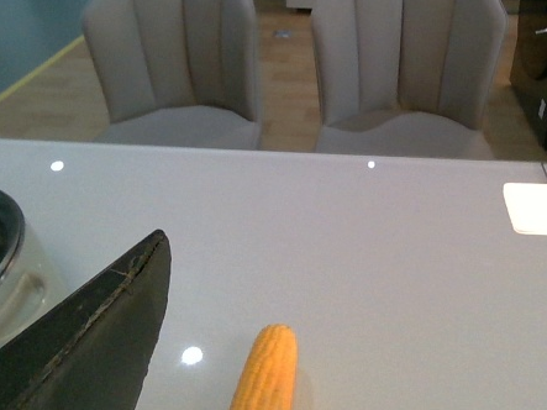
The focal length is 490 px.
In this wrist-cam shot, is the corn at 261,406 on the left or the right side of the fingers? left
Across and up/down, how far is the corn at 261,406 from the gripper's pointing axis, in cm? left by 6.1cm, down by 28.8cm
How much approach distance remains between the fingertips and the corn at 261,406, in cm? 14.3cm
